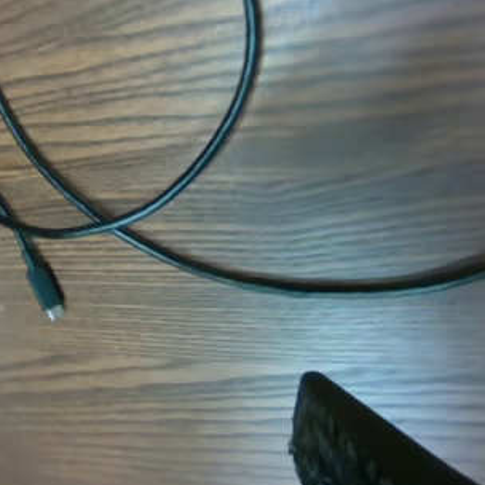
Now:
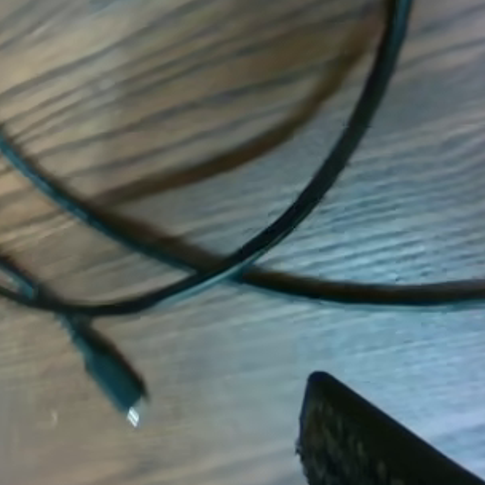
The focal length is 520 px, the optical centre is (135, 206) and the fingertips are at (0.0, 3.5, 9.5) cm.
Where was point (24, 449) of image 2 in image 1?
out of view
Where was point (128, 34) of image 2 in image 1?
[95, 64]
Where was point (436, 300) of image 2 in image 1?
[249, 282]
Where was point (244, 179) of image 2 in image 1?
[149, 173]
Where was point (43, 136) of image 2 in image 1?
[32, 114]
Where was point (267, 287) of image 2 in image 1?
[150, 249]
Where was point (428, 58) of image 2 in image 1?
[264, 128]
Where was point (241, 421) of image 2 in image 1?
[123, 337]
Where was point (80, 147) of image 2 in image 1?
[53, 127]
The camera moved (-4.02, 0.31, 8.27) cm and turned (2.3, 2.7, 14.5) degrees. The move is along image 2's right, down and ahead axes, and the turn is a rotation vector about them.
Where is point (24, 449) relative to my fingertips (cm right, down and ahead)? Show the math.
In image 1: out of view, so can't triangulate
Depth ~ 22.9 cm
Right of the camera = (x - centre x) * depth / focal length = (24 - 135) * 22.9 / 520 = -4.9 cm
Down from the camera = (y - centre y) * depth / focal length = (449 - 206) * 22.9 / 520 = 10.7 cm
Offset = (right, down, depth) - fingertips = (-4.9, 10.7, 22.9) - (0.0, 3.5, 9.5) = (-4.9, 7.2, 13.4) cm
Would the fingertips close on that exact spot? no
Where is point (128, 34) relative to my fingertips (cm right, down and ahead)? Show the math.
In image 1: (95, 64)
Lens distortion: small
Corrected for the turn = (95, 64) rotated by (-2.3, -2.7, -14.5) degrees = (39, 103)
Disparity in x = 39 - 128 = -89 px
Pixels from centre = 39 - 135 = -96 px
Depth = (focal length * move right - pixels from centre * move ahead) / disparity = (520 * (-4.02) - (-96) * 8.27) / (-89) = (-2090.4 - (-793.92)) / (-89) = -1296.48 / (-89) = 14.6 cm
Right of the camera = (x - centre x) * depth / focal length = (128 - 135) * 14.6 / 520 = -0.2 cm
Down from the camera = (y - centre y) * depth / focal length = (34 - 206) * 14.6 / 520 = -4.8 cm
Offset = (right, down, depth) - fingertips = (-0.2, -4.8, 14.6) - (0.0, 3.5, 9.5) = (-0.2, -8.3, 5.1) cm
Would the fingertips close on that exact spot? no
